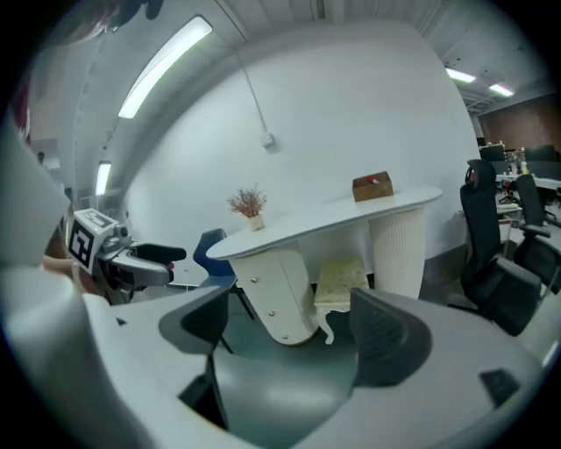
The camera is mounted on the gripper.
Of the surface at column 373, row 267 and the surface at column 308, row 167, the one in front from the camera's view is the surface at column 373, row 267.
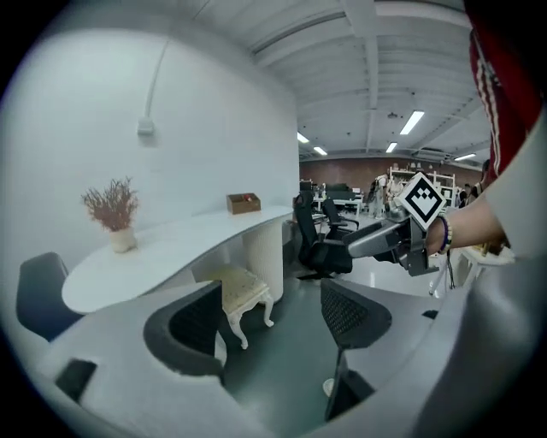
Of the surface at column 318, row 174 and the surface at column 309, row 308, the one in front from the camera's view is the surface at column 309, row 308.
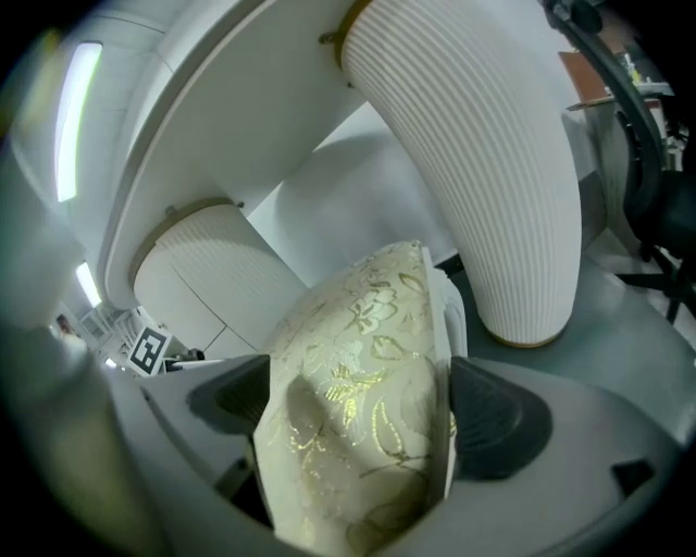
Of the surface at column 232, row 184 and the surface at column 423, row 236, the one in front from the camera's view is the surface at column 232, row 184.
